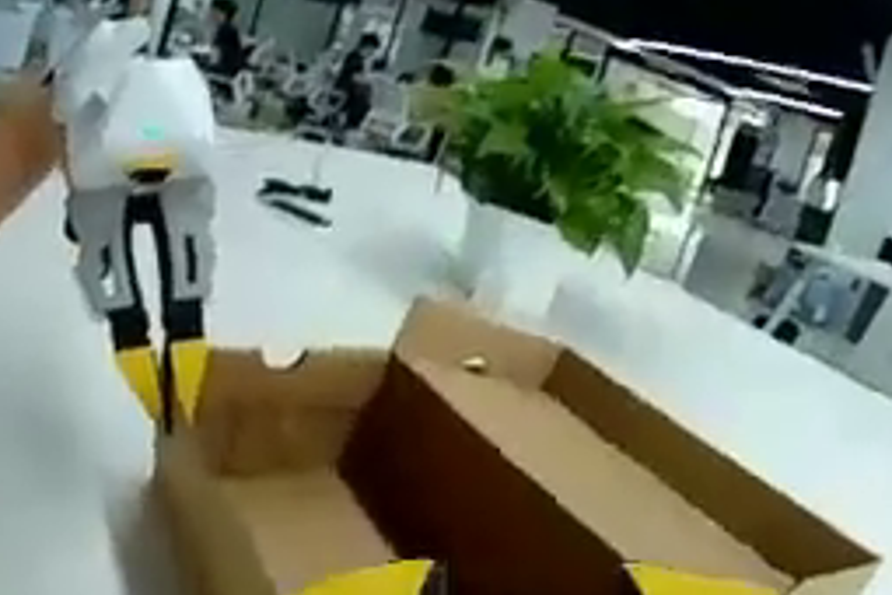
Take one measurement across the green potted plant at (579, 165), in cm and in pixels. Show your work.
Actual size ≈ 26.3 cm
Endpoints: (470, 205), (664, 135)
Size in pixels = √((664 - 470)² + (205 - 135)²) = 206 px
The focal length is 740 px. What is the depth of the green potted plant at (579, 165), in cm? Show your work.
Depth = focal length · actual size / size in pixels = 740 · 26.3 / 206 = 94.5 cm
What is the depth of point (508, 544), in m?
0.362
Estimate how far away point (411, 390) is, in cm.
45.0
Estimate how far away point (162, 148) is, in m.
0.334
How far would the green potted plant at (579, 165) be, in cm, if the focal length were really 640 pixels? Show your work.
Depth = focal length · actual size / size in pixels = 640 · 26.3 / 206 = 81.7 cm
